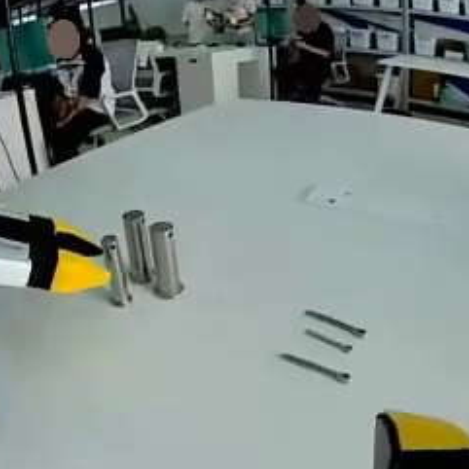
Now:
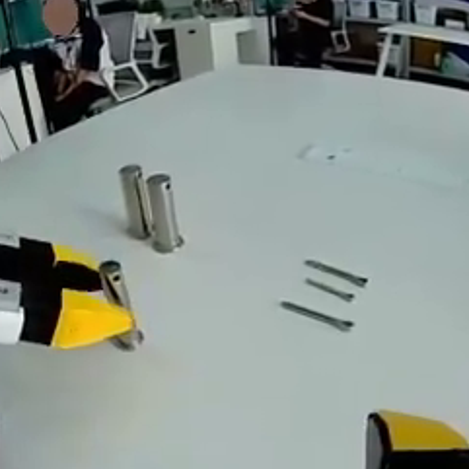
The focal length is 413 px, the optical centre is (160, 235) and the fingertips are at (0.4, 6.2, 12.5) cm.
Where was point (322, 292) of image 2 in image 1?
[321, 343]
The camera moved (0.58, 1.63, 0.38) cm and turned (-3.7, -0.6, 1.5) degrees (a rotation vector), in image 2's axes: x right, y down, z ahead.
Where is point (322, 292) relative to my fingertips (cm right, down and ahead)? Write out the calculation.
Match in image 1: (321, 343)
Lens distortion: too large to triangulate
Depth by eye ≈ 28.1 cm
Right of the camera ≈ 11.7 cm
Down from the camera ≈ 4.1 cm
From the fingertips = (right, down, depth) − fingertips = (11.7, 4.1, 28.1) − (0.4, 6.2, 12.5) = (11.3, -2.1, 15.6) cm
Between the fingers? no
